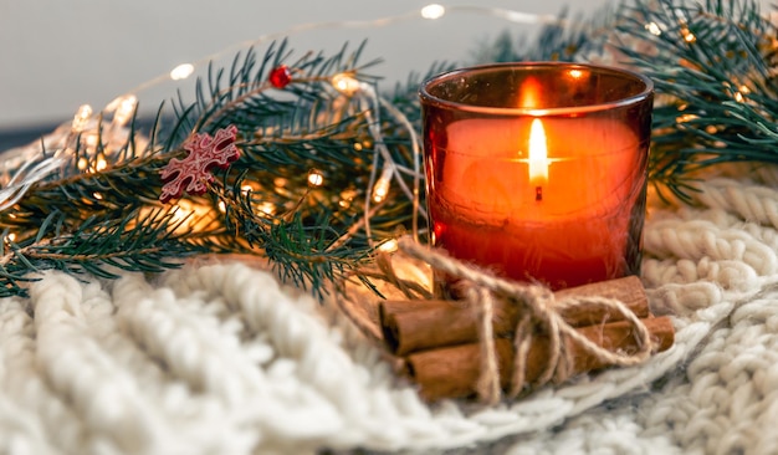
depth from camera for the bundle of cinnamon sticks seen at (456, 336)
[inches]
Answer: 14.9 in.
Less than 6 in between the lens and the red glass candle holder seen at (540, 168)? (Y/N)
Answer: N.
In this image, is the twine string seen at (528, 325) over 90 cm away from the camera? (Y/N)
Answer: N.
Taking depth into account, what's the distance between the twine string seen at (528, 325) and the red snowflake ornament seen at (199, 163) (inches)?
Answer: 4.9 in.
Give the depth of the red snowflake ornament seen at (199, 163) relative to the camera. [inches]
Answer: 16.7 in.
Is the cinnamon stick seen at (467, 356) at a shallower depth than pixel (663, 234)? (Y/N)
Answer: Y.
